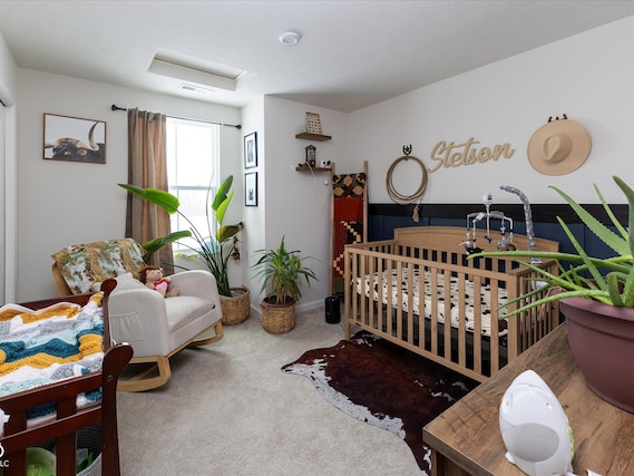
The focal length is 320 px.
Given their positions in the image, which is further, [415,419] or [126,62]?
[126,62]

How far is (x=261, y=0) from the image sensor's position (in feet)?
5.82

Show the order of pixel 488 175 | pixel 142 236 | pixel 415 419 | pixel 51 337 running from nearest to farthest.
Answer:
1. pixel 51 337
2. pixel 415 419
3. pixel 488 175
4. pixel 142 236

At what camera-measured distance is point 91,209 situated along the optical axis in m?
2.90

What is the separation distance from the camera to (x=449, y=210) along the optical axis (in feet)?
9.38

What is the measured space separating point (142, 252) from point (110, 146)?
1064mm

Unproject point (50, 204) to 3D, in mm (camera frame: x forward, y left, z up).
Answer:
(2721, 2301, 289)

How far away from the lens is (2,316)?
1303 millimetres

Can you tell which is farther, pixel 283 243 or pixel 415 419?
pixel 283 243

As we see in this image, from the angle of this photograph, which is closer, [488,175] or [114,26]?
[114,26]

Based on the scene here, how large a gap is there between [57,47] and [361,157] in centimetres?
284

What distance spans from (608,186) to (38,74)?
4348 mm

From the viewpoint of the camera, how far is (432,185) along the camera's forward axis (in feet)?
9.86

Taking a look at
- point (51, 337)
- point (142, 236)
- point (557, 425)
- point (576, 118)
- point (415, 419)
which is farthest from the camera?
point (142, 236)

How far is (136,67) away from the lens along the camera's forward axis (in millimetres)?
2596

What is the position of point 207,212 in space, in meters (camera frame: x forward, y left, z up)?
(3.53, 1.22, 0.29)

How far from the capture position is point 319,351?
8.42ft

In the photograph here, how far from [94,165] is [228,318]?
1.90 meters

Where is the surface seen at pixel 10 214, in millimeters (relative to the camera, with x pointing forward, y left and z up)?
(2481, 2418, 185)

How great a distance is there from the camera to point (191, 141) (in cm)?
347

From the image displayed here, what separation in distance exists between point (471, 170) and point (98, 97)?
11.1 ft

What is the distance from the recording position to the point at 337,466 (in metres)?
1.45

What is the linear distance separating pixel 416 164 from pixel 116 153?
114 inches
